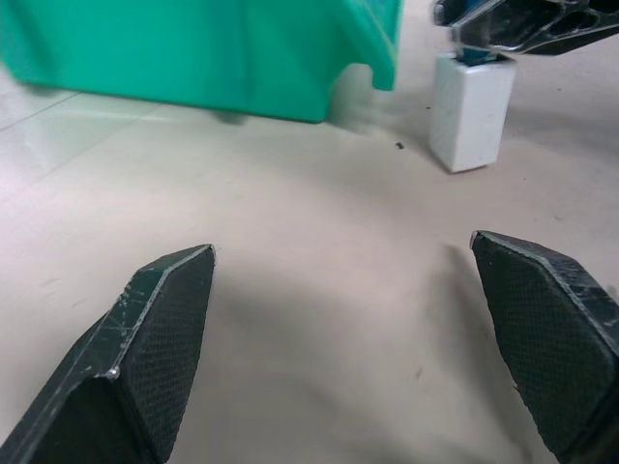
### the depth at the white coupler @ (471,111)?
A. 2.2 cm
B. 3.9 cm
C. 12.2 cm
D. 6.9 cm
C.

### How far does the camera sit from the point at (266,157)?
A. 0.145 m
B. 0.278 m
A.

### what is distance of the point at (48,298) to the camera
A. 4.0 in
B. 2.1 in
A.

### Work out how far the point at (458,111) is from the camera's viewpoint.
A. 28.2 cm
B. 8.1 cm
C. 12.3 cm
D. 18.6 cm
C.

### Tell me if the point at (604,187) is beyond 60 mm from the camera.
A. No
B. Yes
B.

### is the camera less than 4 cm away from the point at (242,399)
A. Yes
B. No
B.

